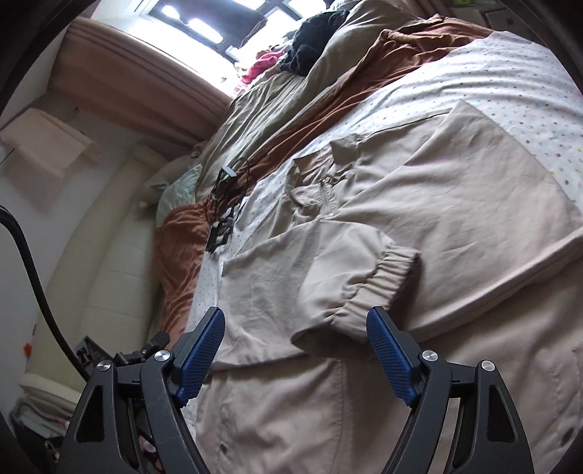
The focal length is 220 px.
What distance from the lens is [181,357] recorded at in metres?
0.075

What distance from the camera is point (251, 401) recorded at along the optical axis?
27.9 cm

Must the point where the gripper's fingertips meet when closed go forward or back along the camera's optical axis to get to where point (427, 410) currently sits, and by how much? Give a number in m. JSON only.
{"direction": "back", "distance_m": 0.083}

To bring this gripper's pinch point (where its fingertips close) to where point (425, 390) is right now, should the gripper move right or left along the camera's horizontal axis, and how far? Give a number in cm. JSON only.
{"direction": "right", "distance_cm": 4.3}

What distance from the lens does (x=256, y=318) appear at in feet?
1.222

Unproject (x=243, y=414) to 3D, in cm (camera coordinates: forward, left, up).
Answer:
(26.9, 7.6, -24.8)

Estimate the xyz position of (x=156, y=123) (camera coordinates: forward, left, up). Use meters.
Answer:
(1.164, 0.963, 0.894)

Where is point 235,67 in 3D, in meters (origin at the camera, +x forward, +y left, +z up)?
(1.532, 0.551, 1.724)

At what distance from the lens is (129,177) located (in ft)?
3.899

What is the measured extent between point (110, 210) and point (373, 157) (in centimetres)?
143.1

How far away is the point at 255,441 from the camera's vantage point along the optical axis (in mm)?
226

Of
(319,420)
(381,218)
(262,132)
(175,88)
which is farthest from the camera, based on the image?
(175,88)

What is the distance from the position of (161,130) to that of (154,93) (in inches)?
11.55

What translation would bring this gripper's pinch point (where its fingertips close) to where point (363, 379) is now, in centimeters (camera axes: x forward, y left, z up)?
(6.8, -7.0, -9.6)

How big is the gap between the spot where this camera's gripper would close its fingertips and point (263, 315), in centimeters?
25.0

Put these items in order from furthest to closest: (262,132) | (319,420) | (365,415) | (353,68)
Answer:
(262,132)
(353,68)
(319,420)
(365,415)

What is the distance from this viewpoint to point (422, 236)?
0.212 m

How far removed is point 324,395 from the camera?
0.716 feet

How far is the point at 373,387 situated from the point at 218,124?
5.087ft

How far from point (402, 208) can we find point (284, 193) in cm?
28.6

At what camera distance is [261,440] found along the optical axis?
0.222 meters

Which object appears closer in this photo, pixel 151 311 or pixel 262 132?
pixel 262 132

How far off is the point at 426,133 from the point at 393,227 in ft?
0.616

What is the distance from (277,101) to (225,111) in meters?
0.509

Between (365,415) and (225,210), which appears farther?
(225,210)

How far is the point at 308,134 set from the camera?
55.4cm
